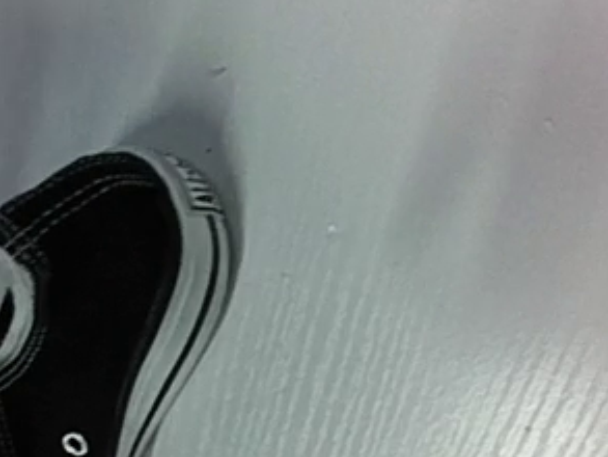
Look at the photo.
What depth would a depth sensor at the camera report for the surface at (237, 273)? Answer in a sentence.
=> In this image, the depth of the surface at (237, 273) is roughly 22 cm.
How far into the scene is the surface at (470, 11), counting from the camera? Answer in a sentence.
=> The camera is separated from the surface at (470, 11) by 18 cm.
For the surface at (368, 117) and the surface at (202, 455), which is farther from the camera? Answer in a sentence.
=> Depth comparison of the surface at (368, 117) and the surface at (202, 455): the farther is the surface at (202, 455).
Camera distance of the surface at (289, 52)? Answer in a sentence.
=> The distance between the lens and the surface at (289, 52) is 20 cm.
Estimate the distance between the camera and the surface at (171, 318). Answer in a sentence.
=> The surface at (171, 318) has a depth from the camera of 20 cm.
